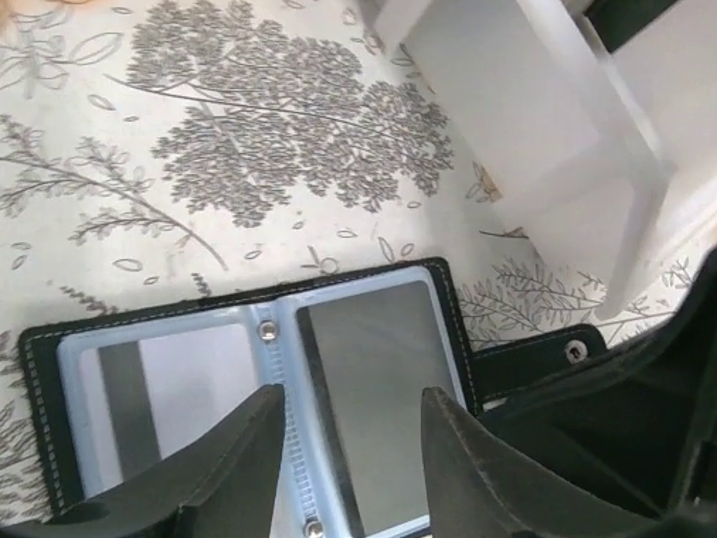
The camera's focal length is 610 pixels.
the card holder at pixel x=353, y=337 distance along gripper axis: 6 cm
